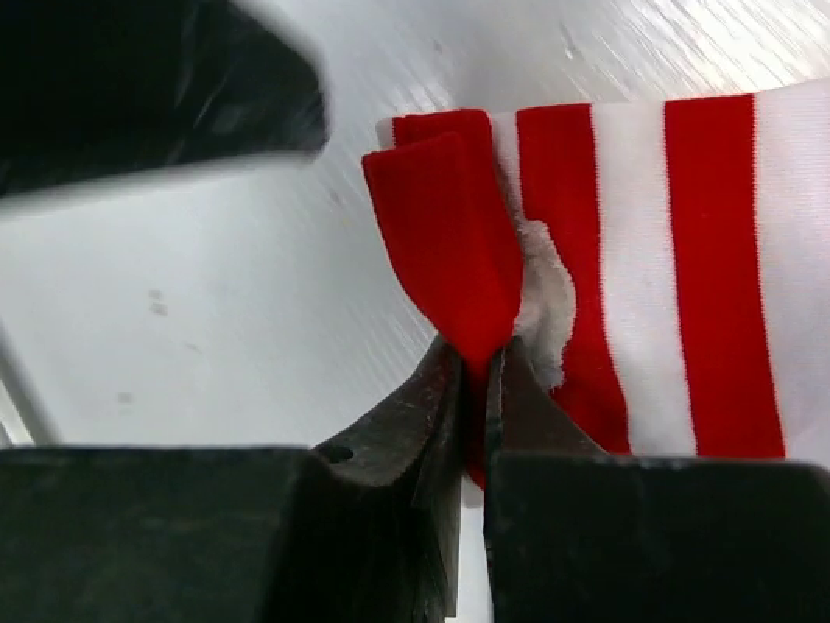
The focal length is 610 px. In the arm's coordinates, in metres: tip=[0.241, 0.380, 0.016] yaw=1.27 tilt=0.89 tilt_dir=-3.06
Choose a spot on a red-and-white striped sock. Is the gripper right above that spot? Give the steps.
Red-and-white striped sock: pixel (749, 274)
Where the gripper would land: (493, 336)
Gap right in the image ≈ 0.060 m
Gap up in the image ≈ 0.019 m
Image right, in the arm's axes = (cos(yaw), sin(yaw)) = (cos(1.27), sin(1.27)) = (0.296, 0.955)
Image up, in the arm's axes = (-sin(yaw), cos(yaw)) = (-0.955, 0.296)
Move = gap right × image right + gap up × image up = 0.060 × (0.296, 0.955) + 0.019 × (-0.955, 0.296) = (0.000, 0.063) m
Goal = tip + move = (0.241, 0.380) + (0.000, 0.063) = (0.241, 0.443) m
Length of the move = √(0.000² + 0.063²) = 0.063 m
Lined up (within 0.02 m)? 0.063 ≥ 0.02, so no
